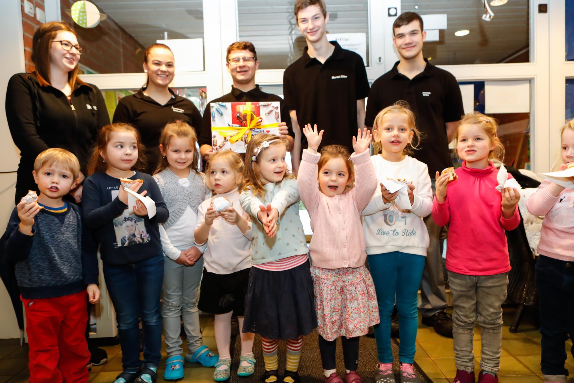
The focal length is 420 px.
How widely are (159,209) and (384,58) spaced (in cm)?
234

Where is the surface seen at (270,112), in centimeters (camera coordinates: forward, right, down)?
(254, -10, -48)

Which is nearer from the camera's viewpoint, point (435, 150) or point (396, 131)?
point (396, 131)

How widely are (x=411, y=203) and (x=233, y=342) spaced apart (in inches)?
62.2

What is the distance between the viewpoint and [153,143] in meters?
2.67

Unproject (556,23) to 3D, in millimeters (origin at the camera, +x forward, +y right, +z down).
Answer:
(3467, 2261, -1407)

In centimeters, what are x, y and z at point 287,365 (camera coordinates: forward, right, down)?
(214, 0, 90)

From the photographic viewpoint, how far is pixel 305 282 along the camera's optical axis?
6.57ft

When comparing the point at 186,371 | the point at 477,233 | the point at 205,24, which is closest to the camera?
the point at 477,233

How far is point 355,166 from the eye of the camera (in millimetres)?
1979

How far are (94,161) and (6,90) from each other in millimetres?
1019

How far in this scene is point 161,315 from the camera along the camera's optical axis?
233 centimetres

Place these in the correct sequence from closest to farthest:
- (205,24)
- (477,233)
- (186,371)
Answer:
(477,233)
(186,371)
(205,24)

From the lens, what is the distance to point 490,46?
142 inches

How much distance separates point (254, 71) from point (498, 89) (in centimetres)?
221

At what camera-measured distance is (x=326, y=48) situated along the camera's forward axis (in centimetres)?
282

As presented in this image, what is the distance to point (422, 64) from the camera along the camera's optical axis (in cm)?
283

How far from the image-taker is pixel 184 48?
3.55 metres

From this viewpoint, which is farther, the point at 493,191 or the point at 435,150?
the point at 435,150

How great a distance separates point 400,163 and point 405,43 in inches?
39.6

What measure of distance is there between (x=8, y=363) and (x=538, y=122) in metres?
4.33

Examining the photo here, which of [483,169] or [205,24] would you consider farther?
[205,24]

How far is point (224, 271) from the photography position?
2267 mm
